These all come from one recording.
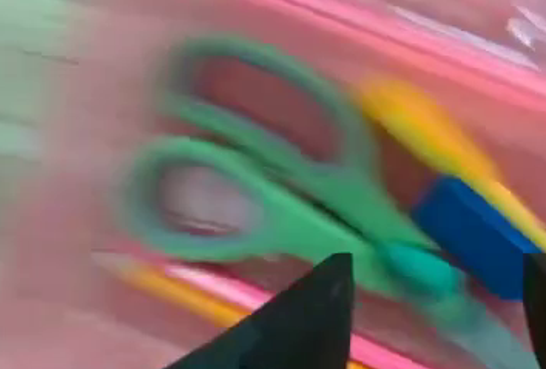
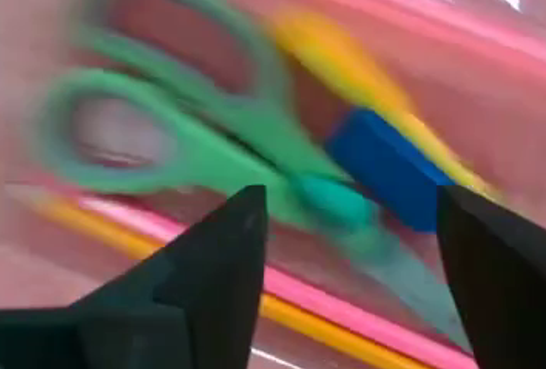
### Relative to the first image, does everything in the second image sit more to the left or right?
Left.

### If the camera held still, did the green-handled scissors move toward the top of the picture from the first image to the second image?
Yes.

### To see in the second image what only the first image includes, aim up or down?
Up.

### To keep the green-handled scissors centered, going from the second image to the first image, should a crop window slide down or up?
Down.

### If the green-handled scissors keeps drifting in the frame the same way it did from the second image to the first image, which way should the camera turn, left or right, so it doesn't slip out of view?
Right.

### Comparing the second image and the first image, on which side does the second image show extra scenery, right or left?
Right.

